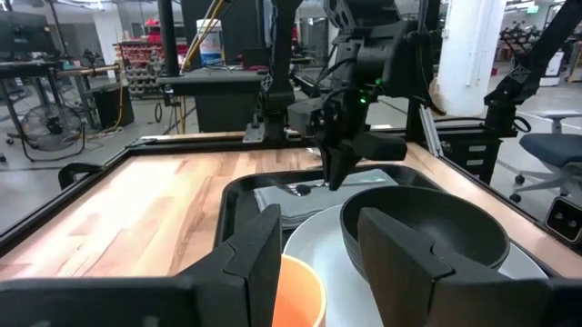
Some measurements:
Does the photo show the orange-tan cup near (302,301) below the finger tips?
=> Yes
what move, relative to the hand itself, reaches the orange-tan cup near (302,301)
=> Left 0.4 centimetres, then down 11.4 centimetres, then forward 7.5 centimetres
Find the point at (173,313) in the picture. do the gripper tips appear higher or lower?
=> Higher
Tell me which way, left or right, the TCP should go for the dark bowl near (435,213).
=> Right
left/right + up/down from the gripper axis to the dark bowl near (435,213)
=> Right 15.4 centimetres, then down 11.3 centimetres
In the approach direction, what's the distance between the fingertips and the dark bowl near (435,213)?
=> Approx. 20.7 centimetres
